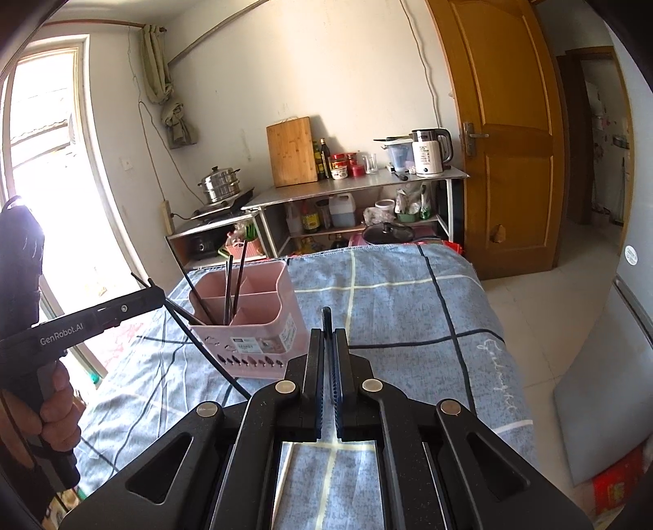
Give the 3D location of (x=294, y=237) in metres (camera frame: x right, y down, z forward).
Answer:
(-0.202, -0.245, 1.680)

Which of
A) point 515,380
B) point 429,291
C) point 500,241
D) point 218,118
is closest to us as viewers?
point 515,380

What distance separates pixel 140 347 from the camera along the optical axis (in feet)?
1.496

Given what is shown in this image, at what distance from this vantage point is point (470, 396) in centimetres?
23.7

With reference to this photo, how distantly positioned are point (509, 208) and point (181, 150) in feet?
7.511

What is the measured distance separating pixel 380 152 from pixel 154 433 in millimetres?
1693

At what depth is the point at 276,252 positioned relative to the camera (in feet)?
4.834

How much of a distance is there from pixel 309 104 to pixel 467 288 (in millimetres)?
1515

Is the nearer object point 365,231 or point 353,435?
point 353,435

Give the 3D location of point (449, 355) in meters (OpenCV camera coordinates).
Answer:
(0.169, 0.111, 0.299)

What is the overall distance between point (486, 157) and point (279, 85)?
134.5cm

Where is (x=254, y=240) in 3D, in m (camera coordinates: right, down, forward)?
(-0.410, -0.191, 1.412)

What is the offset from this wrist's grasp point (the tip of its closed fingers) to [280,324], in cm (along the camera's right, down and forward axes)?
(-5.5, 2.5, 16.5)

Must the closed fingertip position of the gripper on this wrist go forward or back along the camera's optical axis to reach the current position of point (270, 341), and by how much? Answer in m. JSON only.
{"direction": "forward", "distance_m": 0.170}

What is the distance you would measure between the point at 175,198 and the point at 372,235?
54.33 inches

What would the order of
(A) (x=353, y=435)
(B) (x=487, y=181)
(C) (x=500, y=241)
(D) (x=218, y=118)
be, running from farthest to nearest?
(D) (x=218, y=118)
(C) (x=500, y=241)
(B) (x=487, y=181)
(A) (x=353, y=435)

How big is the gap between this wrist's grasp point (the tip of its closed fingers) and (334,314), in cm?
30.6

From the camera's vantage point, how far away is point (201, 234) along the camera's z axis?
1.573 meters

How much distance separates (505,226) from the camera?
1.210 m

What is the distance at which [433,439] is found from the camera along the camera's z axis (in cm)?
6.1

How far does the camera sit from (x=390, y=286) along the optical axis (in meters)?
0.466

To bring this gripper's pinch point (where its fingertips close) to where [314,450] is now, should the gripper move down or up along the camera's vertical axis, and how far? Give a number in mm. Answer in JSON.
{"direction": "down", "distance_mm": 164}

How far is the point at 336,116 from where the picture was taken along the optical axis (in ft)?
4.526

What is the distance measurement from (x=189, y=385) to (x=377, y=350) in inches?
12.23

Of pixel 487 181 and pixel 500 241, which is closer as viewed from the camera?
pixel 487 181

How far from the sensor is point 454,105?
1187mm

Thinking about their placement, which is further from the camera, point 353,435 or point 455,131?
point 455,131
